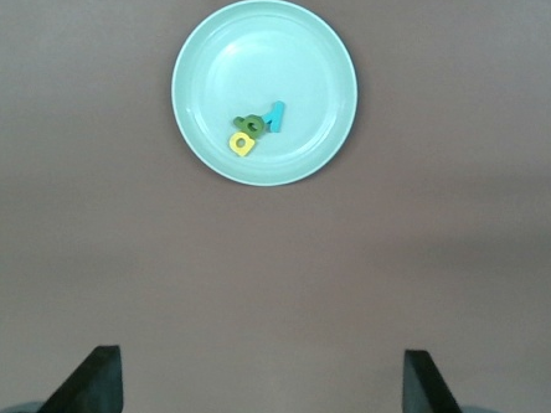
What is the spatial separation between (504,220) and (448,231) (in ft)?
0.219

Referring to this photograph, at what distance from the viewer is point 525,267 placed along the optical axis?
1.866 feet

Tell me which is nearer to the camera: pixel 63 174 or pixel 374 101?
pixel 374 101

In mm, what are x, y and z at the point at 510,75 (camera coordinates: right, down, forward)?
(260, -145, 510)

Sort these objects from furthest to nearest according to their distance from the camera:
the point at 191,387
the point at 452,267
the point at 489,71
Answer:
1. the point at 191,387
2. the point at 452,267
3. the point at 489,71

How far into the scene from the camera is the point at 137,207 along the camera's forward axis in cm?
58.1

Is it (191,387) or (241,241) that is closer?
(241,241)

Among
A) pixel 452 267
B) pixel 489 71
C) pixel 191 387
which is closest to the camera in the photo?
pixel 489 71

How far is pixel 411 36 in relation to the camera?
0.506 metres

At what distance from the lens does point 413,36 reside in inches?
19.91

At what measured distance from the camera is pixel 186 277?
0.602 meters

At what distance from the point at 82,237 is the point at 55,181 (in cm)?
7.4

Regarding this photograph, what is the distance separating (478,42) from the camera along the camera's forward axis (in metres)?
0.503

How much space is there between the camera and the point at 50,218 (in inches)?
23.33

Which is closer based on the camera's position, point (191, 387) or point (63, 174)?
point (63, 174)

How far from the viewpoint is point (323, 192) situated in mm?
560

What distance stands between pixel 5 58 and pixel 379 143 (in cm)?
43.1

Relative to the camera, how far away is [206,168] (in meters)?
0.562

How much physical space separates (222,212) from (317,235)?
0.115 metres

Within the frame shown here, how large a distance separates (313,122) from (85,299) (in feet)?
1.189

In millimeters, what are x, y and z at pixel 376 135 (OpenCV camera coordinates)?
(115, -80, 538)

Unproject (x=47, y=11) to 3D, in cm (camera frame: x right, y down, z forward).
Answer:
(-24.9, -21.4, 52.5)

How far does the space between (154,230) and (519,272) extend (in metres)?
0.445
